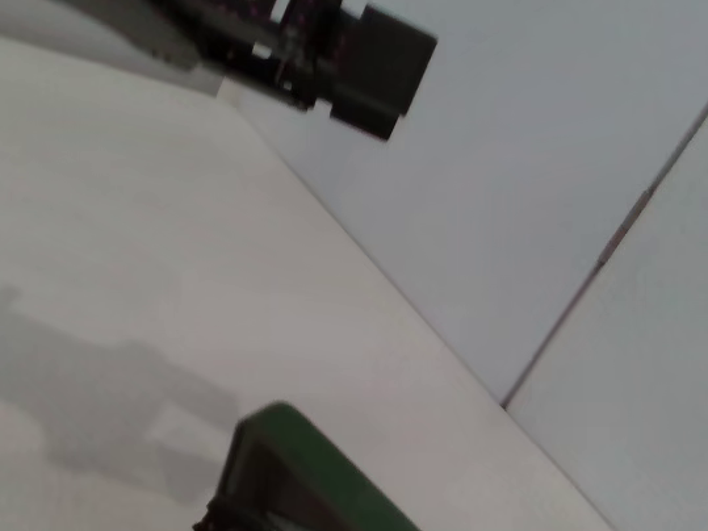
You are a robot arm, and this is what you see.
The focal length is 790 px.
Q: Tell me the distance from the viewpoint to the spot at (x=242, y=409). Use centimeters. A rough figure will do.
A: That's 35 centimeters.
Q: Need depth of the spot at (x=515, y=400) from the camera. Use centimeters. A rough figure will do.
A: Maybe 47 centimeters.
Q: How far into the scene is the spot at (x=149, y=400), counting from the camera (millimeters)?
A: Approximately 330 millimeters.
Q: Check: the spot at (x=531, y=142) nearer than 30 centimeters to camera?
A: No.
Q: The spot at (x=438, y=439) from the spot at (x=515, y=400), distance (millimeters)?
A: About 79 millimeters.
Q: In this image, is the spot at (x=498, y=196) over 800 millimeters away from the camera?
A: No.
